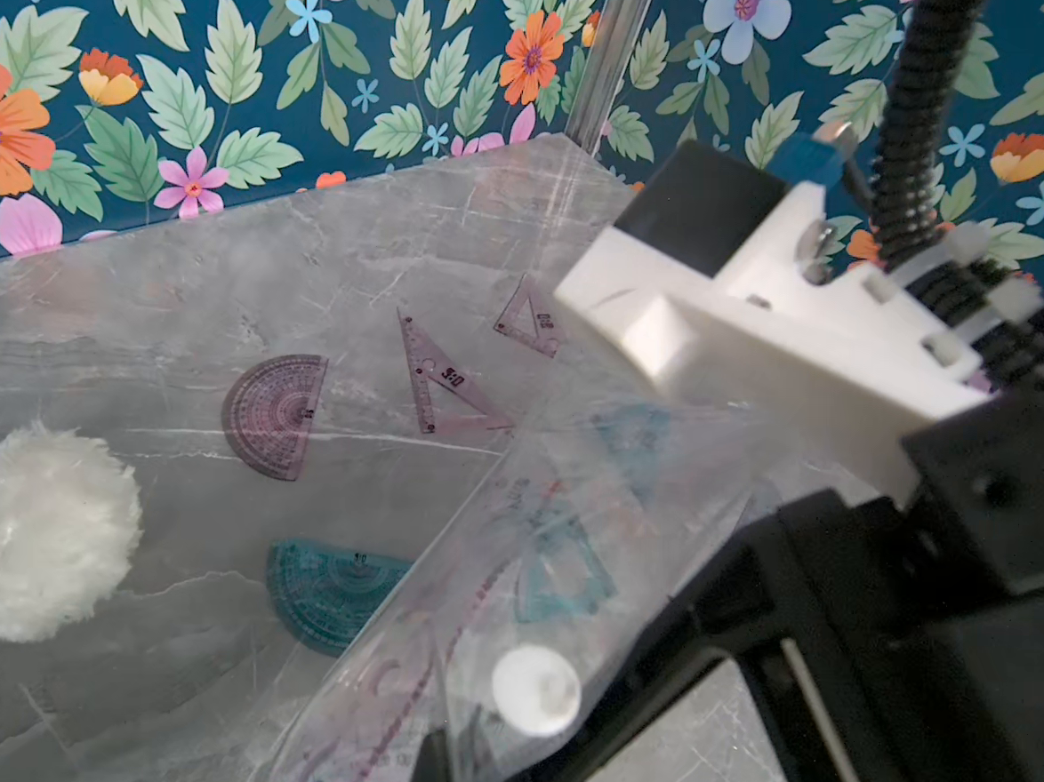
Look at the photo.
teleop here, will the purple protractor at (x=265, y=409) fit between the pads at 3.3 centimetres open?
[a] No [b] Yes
a
